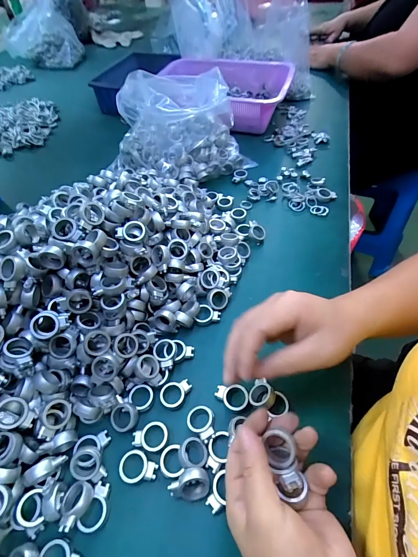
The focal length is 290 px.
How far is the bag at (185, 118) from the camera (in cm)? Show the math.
Edge pixels: (114, 164), (256, 164)
Real span ≈ 24.3 cm
Span in pixels = 256 − 114 = 142 px
Distance from the camera = focal length × real span ÷ span in pixels = 290 × 24.3 ÷ 142 = 49.6 cm
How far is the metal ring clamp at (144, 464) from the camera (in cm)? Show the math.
Edge pixels: (118, 467), (157, 467)
Real span ≈ 3.6 cm
Span in pixels = 157 − 118 = 39 px
Distance from the camera = focal length × real span ÷ span in pixels = 290 × 3.6 ÷ 39 = 26.8 cm
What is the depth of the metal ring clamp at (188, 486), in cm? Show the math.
Edge pixels: (168, 486), (210, 485)
Real span ≈ 3.6 cm
Span in pixels = √((210 − 168)² + (486 − 485)²) = 42 px
Distance from the camera = focal length × real span ÷ span in pixels = 290 × 3.6 ÷ 42 = 24.9 cm
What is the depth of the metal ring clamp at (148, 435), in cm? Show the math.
Edge pixels: (133, 436), (168, 436)
Real span ≈ 3.4 cm
Span in pixels = 168 − 133 = 35 px
Distance from the camera = focal length × real span ÷ span in pixels = 290 × 3.4 ÷ 35 = 28.2 cm
